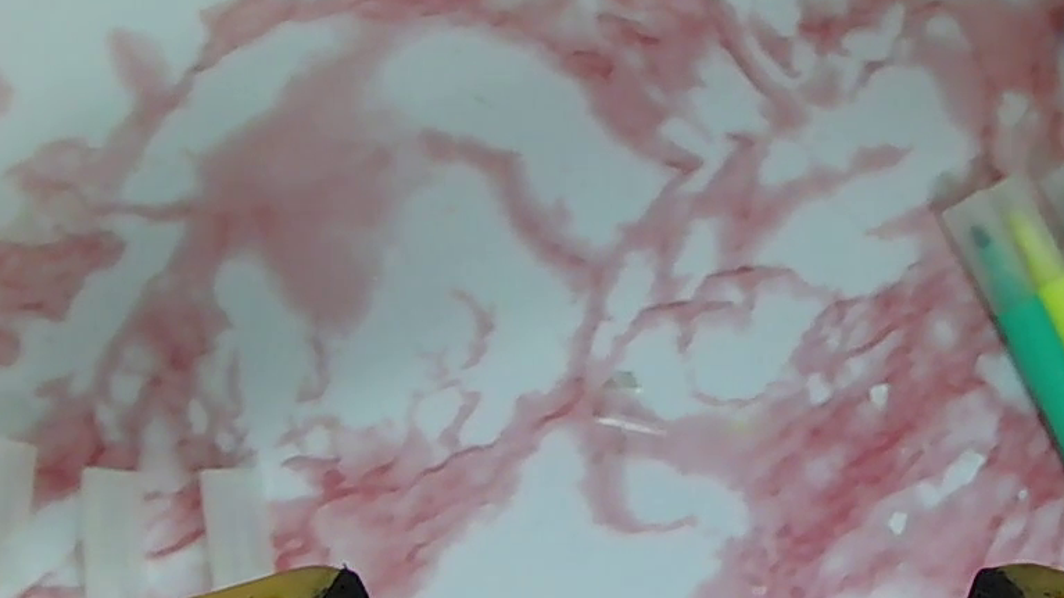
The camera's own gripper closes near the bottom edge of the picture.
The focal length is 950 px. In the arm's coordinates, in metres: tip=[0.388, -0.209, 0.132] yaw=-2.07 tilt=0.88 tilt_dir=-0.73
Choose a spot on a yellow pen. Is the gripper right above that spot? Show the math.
Yellow pen: pixel (1060, 294)
Spot straight below the gripper: (469, 549)
Offset right in the picture ≈ 0.171 m
Offset up in the picture ≈ 0.067 m
Picture right, in the arm's axes = (cos(yaw), sin(yaw)) = (cos(-2.07), sin(-2.07)) = (-0.479, -0.878)
Picture up, in the arm's axes = (-sin(yaw), cos(yaw)) = (0.878, -0.479)
Move = offset right * picture right + offset up * picture up = 0.171 * (-0.479, -0.878) + 0.067 * (0.878, -0.479) = (-0.023, -0.182) m
New position = tip + move = (0.388, -0.209) + (-0.023, -0.182) = (0.365, -0.391) m
Length of the move = sqrt((-0.023)^2 + (-0.182)^2) = 0.183 m
Lined up (within 0.02 m)? 0.183 >= 0.02, so no
